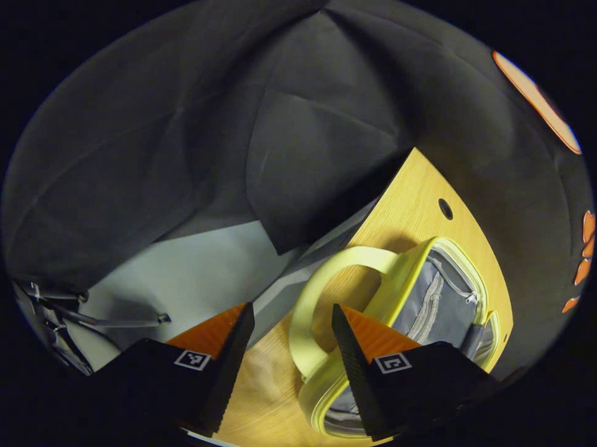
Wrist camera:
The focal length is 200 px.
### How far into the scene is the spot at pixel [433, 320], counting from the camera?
19.5 centimetres

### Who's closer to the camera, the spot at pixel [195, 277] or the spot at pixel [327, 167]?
the spot at pixel [327, 167]

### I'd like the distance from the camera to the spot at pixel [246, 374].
12.5 centimetres

